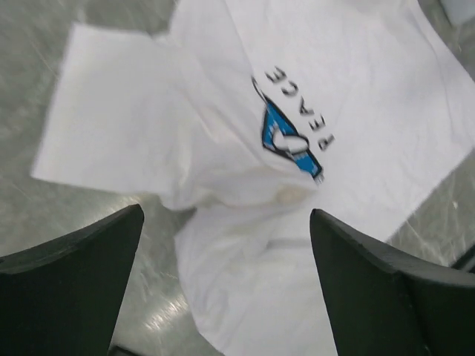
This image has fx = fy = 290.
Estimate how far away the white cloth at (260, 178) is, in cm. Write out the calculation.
Real span ≈ 57.3 cm
Edges: (40, 178), (442, 178)
Span in pixels = 442 - 40 = 402 px
Depth = focal length * real span / span in pixels = 290 * 57.3 / 402 = 41.3 cm
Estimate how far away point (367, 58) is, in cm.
43.9
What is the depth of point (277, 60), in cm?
40.7
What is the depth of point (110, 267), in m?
0.115
